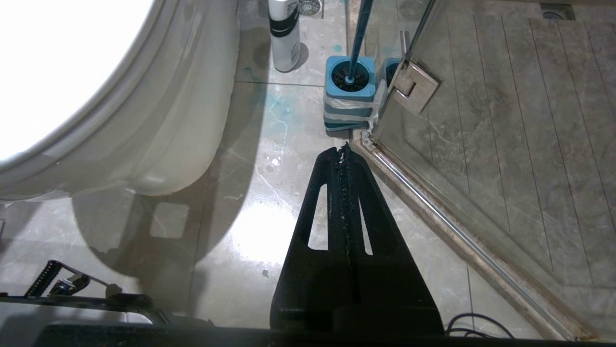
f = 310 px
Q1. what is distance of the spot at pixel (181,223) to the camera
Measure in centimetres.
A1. 70.6 cm

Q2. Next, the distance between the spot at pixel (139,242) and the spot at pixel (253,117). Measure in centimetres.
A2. 39.1 cm

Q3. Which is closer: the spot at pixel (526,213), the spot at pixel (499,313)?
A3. the spot at pixel (526,213)

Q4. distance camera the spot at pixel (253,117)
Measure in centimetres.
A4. 79.5 cm

